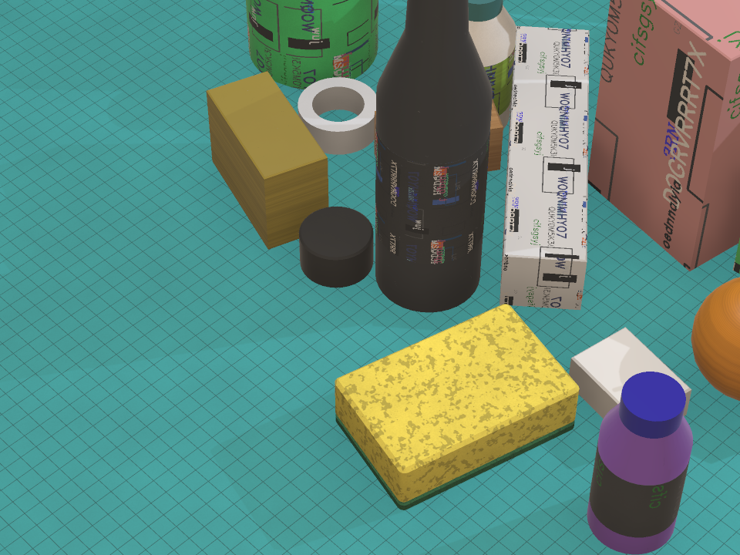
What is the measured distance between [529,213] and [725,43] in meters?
0.150

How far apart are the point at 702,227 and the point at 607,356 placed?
0.342 ft

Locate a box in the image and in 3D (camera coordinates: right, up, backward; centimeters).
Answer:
[547,170], at (10.1, 6.1, -102.6)

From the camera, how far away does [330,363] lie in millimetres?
983

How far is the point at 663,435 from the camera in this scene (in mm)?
841

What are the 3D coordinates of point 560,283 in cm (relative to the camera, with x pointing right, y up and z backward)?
(10.5, -0.3, -99.4)

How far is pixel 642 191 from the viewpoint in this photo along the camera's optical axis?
1.032 metres

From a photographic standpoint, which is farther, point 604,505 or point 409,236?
point 409,236

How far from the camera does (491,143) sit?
106.6 centimetres

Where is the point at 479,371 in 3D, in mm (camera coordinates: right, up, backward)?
(57, -49, -935)

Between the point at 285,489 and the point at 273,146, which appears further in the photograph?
the point at 273,146

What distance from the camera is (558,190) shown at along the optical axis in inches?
39.97

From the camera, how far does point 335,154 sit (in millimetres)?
1095

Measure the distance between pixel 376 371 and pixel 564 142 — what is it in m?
0.199

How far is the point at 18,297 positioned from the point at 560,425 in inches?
12.35

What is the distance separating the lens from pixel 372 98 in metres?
1.101

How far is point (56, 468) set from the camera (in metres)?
0.935
